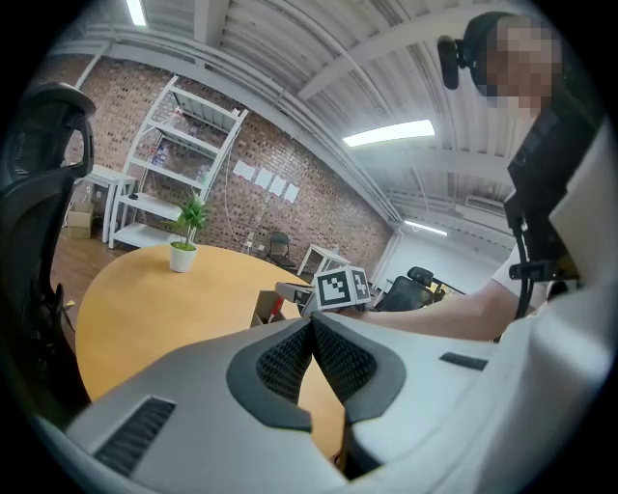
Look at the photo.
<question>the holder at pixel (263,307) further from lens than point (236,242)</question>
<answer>No</answer>
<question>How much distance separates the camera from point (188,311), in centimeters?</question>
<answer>31.0 centimeters</answer>
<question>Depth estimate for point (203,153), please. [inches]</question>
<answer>58.0 inches</answer>
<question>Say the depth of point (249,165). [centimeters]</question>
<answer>189.7 centimeters</answer>
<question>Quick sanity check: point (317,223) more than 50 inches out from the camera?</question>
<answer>Yes</answer>
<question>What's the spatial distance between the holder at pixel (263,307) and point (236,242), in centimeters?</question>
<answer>214.9 centimeters</answer>
